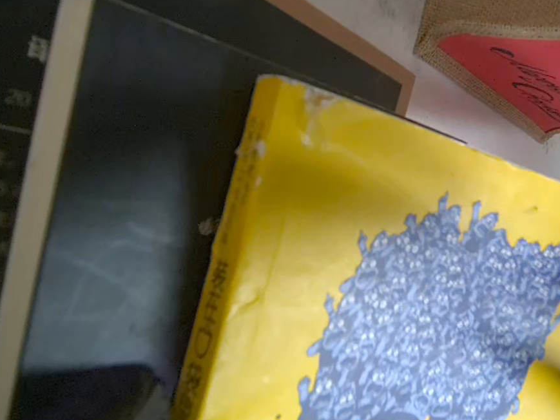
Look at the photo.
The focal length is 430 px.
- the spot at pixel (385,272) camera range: 0.103m.
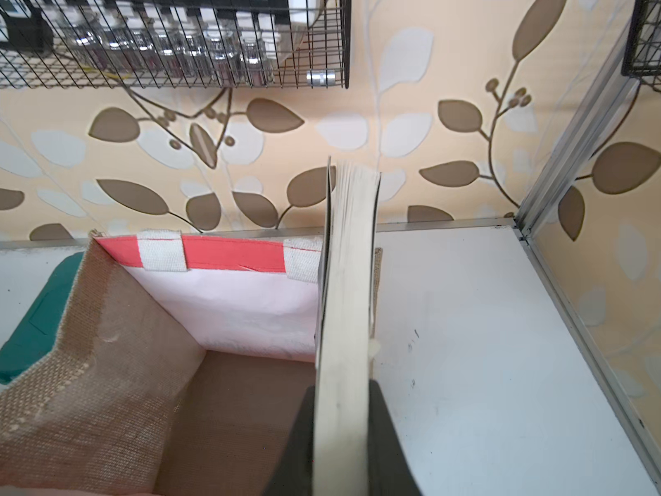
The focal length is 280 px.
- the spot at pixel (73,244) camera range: 0.588m.
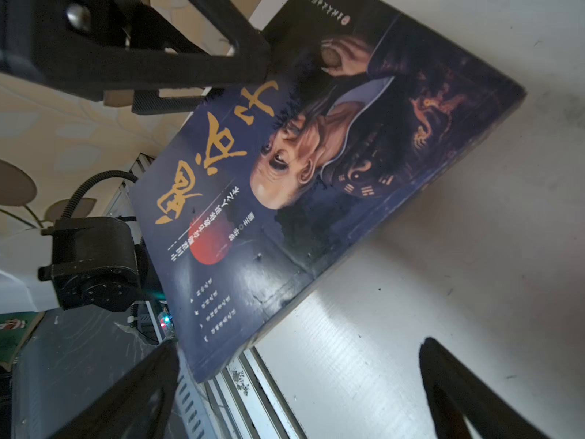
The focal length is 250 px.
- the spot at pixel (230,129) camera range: 0.148m.
